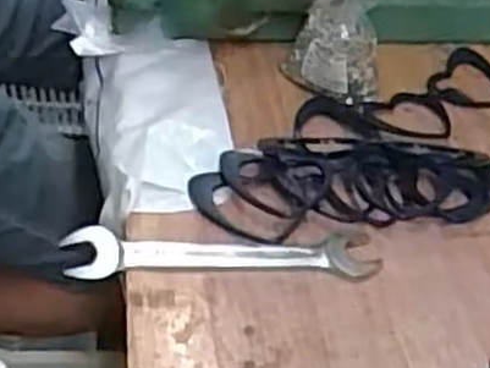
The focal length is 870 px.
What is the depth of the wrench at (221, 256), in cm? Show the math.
Edges: (65, 270), (381, 266)
Actual size parallel to the image plane ≈ 18.3 cm
Size in pixels = √((381 - 65)² + (270 - 266)²) = 316 px
Depth = focal length · actual size / size in pixels = 870 · 18.3 / 316 = 50.4 cm
